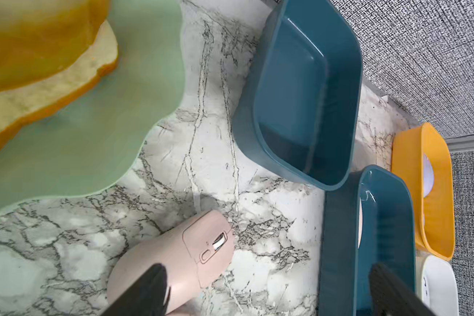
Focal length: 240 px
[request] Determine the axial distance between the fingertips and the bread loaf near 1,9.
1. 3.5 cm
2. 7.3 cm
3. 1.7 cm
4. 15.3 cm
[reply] 2
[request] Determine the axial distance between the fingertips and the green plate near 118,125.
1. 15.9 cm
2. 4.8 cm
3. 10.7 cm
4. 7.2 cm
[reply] 3
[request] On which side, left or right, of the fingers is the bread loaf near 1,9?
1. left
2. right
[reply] 1
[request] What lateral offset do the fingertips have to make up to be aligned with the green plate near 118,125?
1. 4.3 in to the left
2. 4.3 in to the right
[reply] 1
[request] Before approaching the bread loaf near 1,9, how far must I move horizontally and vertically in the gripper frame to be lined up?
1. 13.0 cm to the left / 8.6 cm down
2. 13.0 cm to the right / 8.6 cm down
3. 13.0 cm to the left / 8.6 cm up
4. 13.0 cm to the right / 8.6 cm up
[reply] 3
